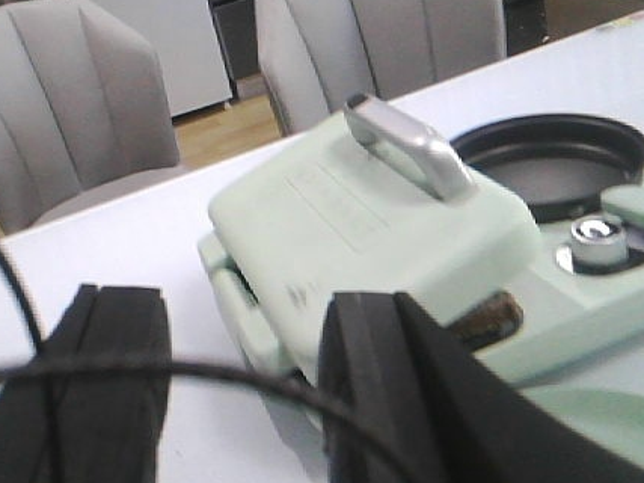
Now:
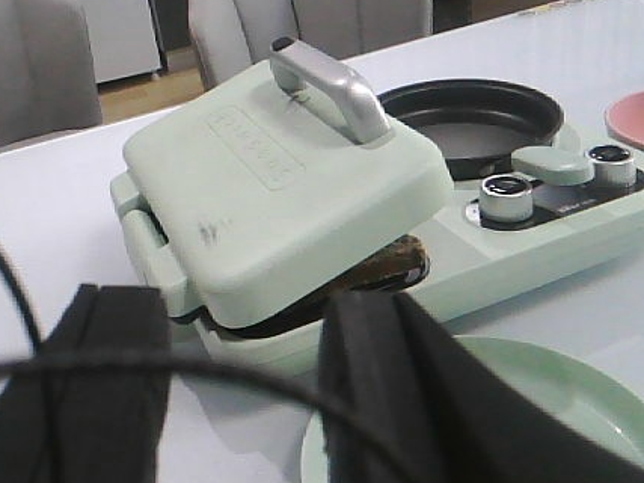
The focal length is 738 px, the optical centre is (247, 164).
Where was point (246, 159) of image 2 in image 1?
[329, 218]
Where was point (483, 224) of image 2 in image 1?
[575, 270]
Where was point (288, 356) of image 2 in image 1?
hidden
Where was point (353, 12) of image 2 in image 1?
[423, 36]
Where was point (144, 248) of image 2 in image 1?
[235, 308]
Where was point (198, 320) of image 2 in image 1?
[294, 383]
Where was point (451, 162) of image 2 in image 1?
[538, 206]
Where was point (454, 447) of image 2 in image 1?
on the gripper
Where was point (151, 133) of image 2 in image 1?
[234, 192]
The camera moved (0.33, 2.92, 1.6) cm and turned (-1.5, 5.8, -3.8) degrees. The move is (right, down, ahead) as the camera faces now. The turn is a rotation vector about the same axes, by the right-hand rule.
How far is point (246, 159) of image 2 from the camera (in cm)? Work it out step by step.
In image 1: (329, 218)
Lens distortion: small
Corrected for the turn = (329, 218) rotated by (1.5, -5.8, 3.8) degrees = (251, 201)
Shift in y = 201 − 159 = 42 px
Pixels from centre = 201 − 164 = 37 px
Depth = (focal length × move down − pixels from centre × move ahead) ÷ shift = (738 × 2.92 − 37 × 1.6) ÷ 42 = (2154.96 − 59.2) ÷ 42 = 2095.76 ÷ 42 = 49.9 cm
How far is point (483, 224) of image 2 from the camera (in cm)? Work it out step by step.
In image 1: (575, 270)
Lens distortion: small
Corrected for the turn = (575, 270) rotated by (1.5, -5.8, 3.8) degrees = (481, 265)
Shift in y = 265 − 224 = 41 px
Pixels from centre = 265 − 164 = 101 px
Depth = (focal length × move down − pixels from centre × move ahead) ÷ shift = (738 × 2.92 − 101 × 1.6) ÷ 41 = (2154.96 − 161.6) ÷ 41 = 1993.36 ÷ 41 = 48.6 cm
